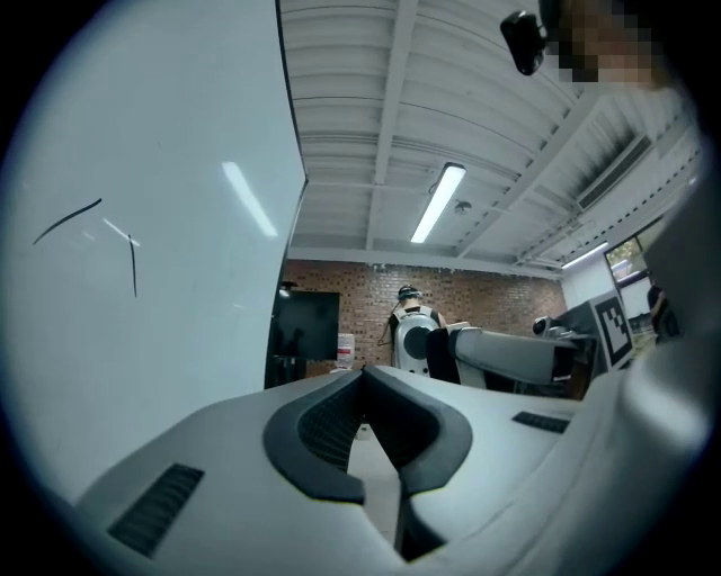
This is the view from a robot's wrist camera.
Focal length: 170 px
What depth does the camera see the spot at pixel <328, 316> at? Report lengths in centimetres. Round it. 164
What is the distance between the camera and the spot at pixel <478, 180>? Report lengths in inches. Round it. 58
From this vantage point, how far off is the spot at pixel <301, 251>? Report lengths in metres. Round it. 2.64
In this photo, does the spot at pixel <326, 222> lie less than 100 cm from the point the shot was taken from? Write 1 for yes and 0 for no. 0
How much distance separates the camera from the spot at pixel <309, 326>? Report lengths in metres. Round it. 1.60
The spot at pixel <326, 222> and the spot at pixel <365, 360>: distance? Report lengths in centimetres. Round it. 201
